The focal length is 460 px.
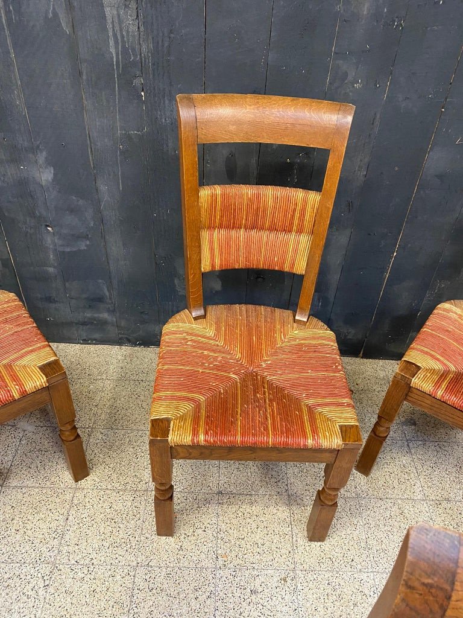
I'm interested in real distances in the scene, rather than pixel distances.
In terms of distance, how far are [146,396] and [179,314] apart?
0.49 m

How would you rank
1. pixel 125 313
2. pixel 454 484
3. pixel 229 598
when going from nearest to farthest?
pixel 229 598 → pixel 454 484 → pixel 125 313

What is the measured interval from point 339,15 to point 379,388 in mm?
1251

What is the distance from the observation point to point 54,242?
1.61 meters

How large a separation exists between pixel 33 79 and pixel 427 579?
1429mm

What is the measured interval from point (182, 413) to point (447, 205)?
42.3 inches

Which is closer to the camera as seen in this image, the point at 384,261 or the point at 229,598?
the point at 229,598

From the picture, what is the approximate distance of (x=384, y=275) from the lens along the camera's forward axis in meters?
1.66

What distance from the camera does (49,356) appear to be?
1.20 meters

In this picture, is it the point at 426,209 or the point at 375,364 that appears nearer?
the point at 426,209

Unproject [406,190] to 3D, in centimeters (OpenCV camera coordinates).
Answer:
(55, -37, 146)

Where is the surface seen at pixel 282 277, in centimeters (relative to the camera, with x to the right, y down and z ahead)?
(18, -11, 167)

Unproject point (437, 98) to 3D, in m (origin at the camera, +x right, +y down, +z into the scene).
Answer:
(0.57, -0.58, 1.28)

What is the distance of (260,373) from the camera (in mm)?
1177

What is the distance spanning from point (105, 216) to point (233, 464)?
3.03 feet

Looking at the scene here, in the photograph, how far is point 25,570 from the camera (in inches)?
48.4

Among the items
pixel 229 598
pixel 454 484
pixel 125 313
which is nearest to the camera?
pixel 229 598

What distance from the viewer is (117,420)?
162cm

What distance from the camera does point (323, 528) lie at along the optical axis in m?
1.28

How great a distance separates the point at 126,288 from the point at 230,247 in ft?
1.98

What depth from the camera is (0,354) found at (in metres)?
1.19

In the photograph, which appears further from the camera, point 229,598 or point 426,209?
point 426,209

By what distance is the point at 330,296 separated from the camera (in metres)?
1.72
